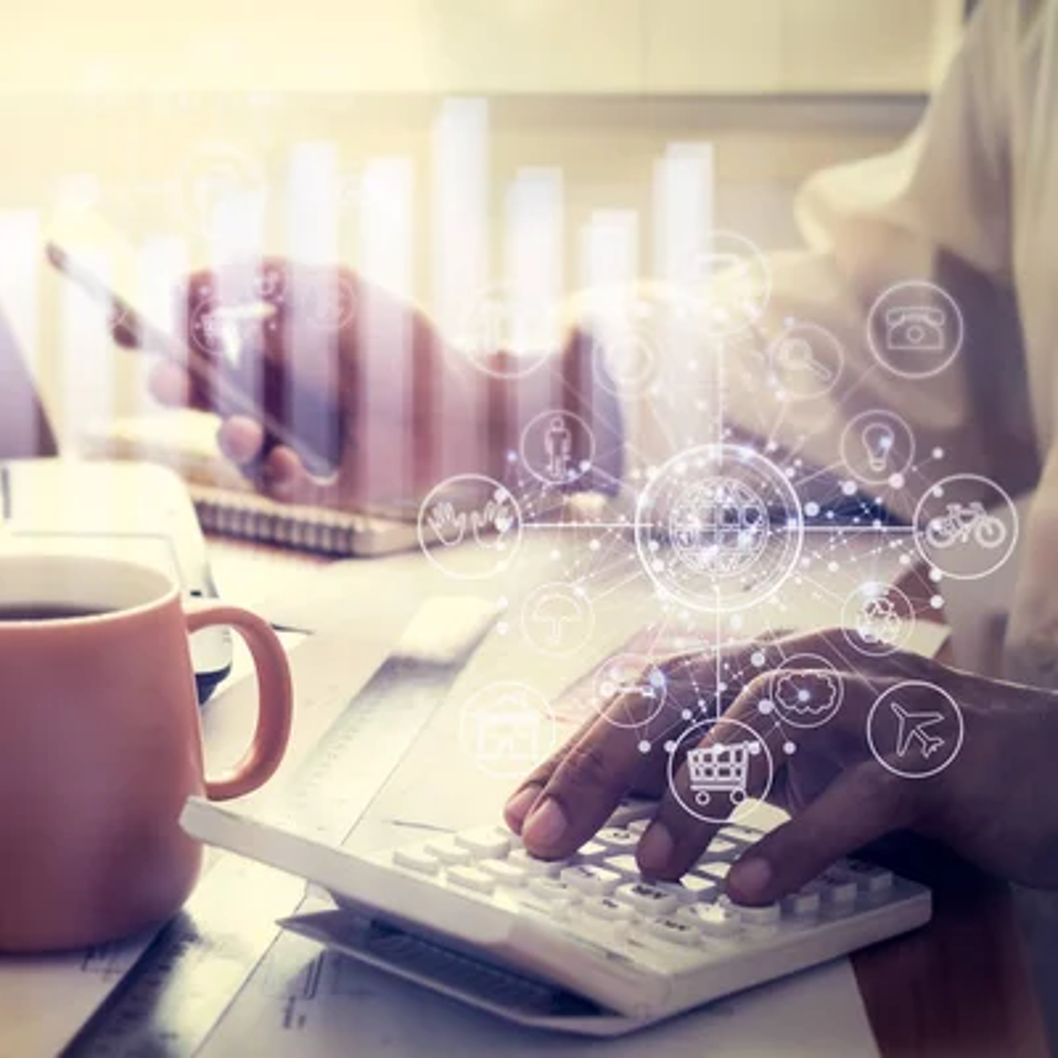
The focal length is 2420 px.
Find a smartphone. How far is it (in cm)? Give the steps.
Location: (218, 355)
Edge pixels: (54, 234), (339, 448)
Size in the image = √((339 − 54)² + (448 − 234)²) = 356 px
Physical size ≈ 13.1 cm
Distance from the camera = focal length × physical size ÷ size in the image = 2420 × 13.1 ÷ 356 = 89.1 cm
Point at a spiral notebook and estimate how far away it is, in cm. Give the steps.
Location: (236, 493)
Edge pixels: (91, 432), (411, 548)
Size in the image = √((411 − 91)² + (548 − 432)²) = 340 px
Physical size ≈ 13.6 cm
Distance from the camera = focal length × physical size ÷ size in the image = 2420 × 13.6 ÷ 340 = 96.8 cm
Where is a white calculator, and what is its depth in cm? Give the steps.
Location: (569, 916)
Edge pixels: (183, 826), (924, 921)
Size in the image = √((924 − 183)² + (921 − 826)²) = 747 px
Physical size ≈ 21.4 cm
Distance from the camera = focal length × physical size ÷ size in the image = 2420 × 21.4 ÷ 747 = 69.3 cm
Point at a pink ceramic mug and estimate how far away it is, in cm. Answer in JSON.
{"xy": [40, 747], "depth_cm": 69.7}
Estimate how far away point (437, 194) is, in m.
0.856
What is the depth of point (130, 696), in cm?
70.8
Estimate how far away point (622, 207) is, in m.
0.819
